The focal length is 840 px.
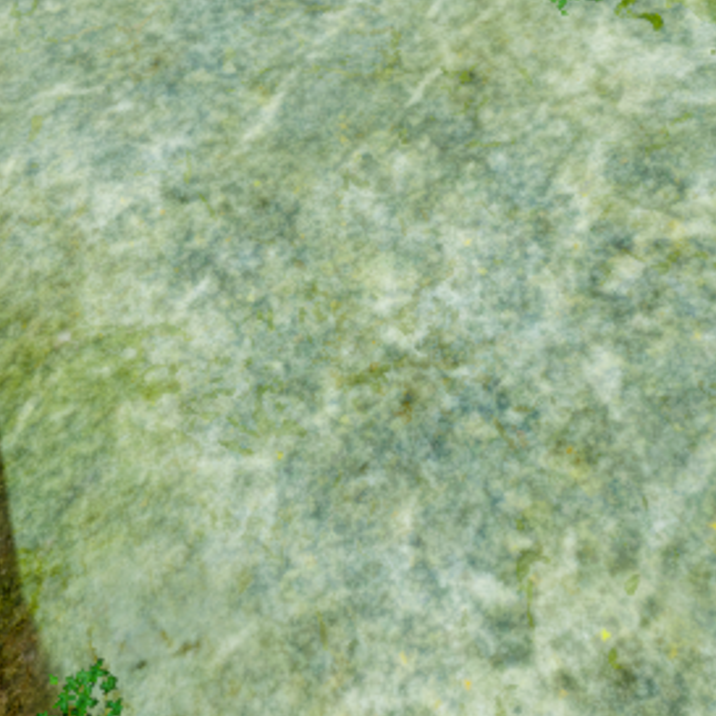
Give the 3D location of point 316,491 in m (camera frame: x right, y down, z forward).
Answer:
(-0.25, 0.82, 5.76)

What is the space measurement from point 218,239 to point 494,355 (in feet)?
7.94

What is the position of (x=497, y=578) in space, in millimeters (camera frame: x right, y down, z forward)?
(847, 1265, 5259)

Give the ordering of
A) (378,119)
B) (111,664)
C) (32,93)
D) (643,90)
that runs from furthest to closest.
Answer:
(32,93)
(378,119)
(643,90)
(111,664)

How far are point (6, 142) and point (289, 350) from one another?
356 centimetres

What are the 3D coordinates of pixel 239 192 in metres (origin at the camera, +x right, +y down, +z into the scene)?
(-0.97, -1.40, 6.89)

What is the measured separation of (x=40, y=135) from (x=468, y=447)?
4819 millimetres

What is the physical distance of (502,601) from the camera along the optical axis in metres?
5.18

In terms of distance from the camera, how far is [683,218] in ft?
19.1

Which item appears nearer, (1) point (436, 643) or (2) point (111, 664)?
(1) point (436, 643)

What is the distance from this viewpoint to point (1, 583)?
19.4ft

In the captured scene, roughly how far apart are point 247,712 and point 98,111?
201 inches

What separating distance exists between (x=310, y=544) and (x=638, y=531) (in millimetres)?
2025

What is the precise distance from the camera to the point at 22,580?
232 inches

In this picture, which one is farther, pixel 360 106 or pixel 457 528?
pixel 360 106

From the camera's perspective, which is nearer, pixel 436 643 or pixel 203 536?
pixel 436 643

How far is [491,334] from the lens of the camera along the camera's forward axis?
5.94 m

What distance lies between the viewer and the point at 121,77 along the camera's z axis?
25.2ft

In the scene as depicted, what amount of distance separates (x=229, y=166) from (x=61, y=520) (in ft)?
9.78

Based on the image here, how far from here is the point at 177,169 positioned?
23.3 feet

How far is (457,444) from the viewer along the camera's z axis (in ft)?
18.7

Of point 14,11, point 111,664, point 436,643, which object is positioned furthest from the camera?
point 14,11

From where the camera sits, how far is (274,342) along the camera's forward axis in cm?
627
